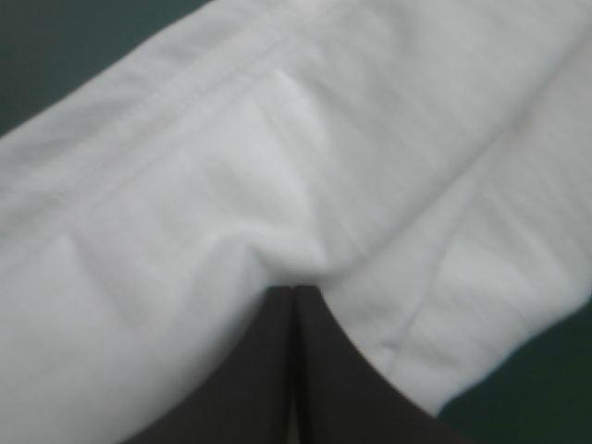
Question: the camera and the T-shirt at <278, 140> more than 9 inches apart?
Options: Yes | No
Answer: No

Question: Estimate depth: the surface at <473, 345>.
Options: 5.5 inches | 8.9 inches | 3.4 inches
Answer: 5.5 inches

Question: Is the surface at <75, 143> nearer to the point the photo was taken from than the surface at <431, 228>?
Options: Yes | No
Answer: Yes

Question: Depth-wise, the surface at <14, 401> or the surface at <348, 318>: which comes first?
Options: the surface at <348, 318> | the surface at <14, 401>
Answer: the surface at <14, 401>

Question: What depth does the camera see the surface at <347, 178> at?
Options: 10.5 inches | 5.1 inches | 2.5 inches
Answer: 5.1 inches

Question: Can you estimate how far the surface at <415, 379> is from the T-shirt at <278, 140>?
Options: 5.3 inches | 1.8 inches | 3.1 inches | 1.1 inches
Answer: 3.1 inches

